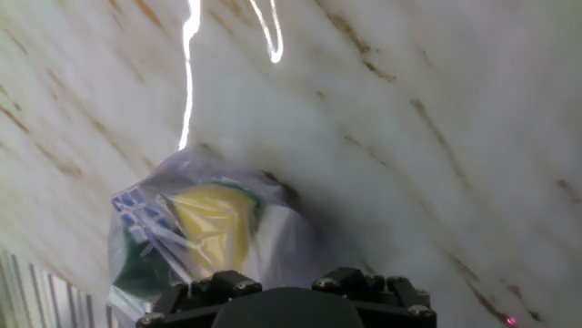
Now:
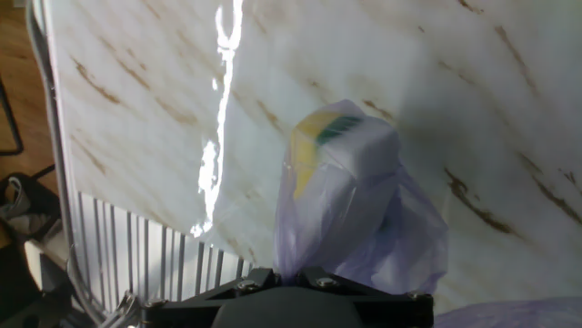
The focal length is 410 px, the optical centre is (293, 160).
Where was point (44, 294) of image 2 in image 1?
out of view
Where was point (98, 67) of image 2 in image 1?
out of view
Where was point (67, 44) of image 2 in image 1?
out of view
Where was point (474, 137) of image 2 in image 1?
[393, 228]
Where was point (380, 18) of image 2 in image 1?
[271, 75]
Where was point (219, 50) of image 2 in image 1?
[95, 97]
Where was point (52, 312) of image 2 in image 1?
out of view
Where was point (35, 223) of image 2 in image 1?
out of view
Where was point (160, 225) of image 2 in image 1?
[64, 281]
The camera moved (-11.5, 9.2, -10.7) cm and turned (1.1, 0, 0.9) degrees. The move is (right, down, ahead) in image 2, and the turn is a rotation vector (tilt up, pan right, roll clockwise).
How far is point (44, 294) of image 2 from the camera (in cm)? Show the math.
Same point in image 1: out of view, so can't triangulate
Estimated depth: about 111.1 cm
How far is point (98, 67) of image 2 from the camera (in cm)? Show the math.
Same point in image 1: out of view, so can't triangulate
Estimated depth: about 65.5 cm
